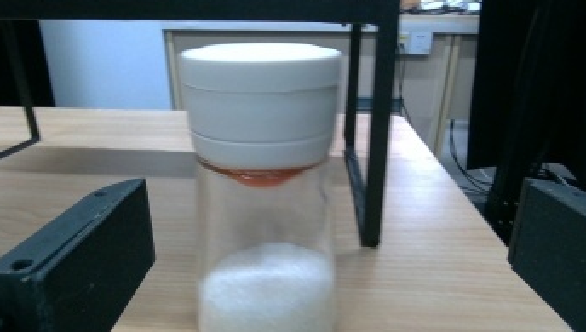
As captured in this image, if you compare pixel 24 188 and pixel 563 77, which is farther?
pixel 563 77

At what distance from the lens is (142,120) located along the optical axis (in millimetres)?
551

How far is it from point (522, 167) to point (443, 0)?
2.799ft

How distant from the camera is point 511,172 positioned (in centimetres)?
125.5

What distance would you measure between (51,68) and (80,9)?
187.1 cm

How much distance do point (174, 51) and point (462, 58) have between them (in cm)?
119.3

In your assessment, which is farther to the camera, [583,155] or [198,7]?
[583,155]

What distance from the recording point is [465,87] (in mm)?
1498

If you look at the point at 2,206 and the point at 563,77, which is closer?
the point at 2,206

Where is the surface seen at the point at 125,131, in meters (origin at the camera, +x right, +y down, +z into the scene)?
(-0.224, -0.046, 0.498)

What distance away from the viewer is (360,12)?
190mm

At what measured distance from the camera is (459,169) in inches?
65.15

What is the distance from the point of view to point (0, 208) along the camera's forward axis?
1.000 ft

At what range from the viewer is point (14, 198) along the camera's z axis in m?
0.32

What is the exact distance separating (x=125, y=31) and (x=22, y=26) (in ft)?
1.46

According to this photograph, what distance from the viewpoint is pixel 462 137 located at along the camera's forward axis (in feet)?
5.22

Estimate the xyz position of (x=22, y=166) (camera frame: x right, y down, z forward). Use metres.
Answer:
(-0.284, 0.000, 0.390)

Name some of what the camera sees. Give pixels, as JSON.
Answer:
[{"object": "jar", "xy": [263, 200]}]
